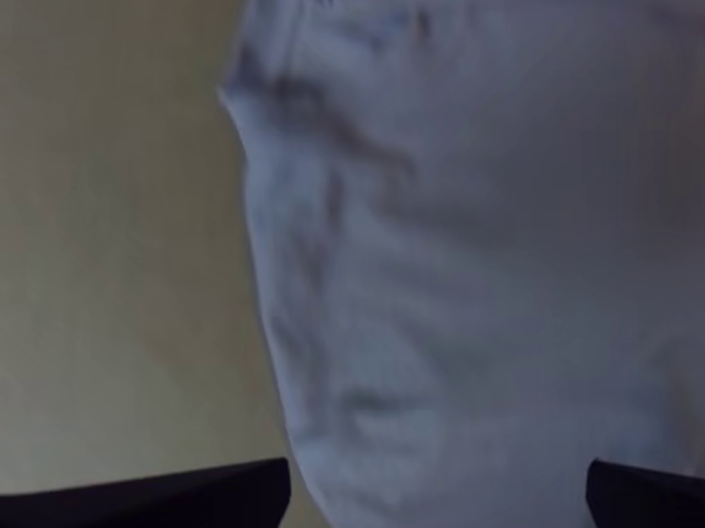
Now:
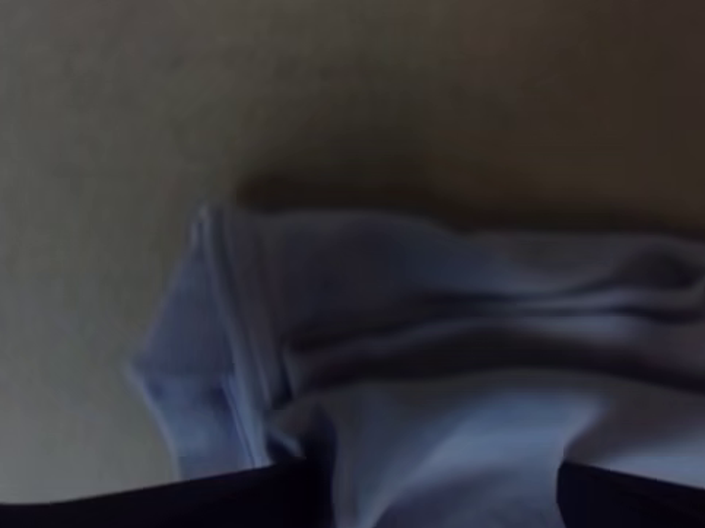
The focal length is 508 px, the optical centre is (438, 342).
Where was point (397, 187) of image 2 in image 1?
out of view
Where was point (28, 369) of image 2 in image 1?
out of view
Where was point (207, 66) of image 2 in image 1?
out of view
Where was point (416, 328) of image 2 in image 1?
out of view
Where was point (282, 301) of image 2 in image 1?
out of view
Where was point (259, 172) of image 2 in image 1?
out of view
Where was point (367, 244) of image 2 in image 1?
out of view
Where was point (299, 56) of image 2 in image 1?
out of view
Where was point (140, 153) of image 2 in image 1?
out of view
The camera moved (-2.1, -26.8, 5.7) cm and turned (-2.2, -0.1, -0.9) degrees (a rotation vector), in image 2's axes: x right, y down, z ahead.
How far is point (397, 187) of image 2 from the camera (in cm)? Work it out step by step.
Same point in image 1: out of view, so can't triangulate
Estimated depth ≈ 12.3 cm
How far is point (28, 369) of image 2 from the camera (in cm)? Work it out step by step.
Same point in image 1: out of view, so can't triangulate
Estimated depth ≈ 10.3 cm
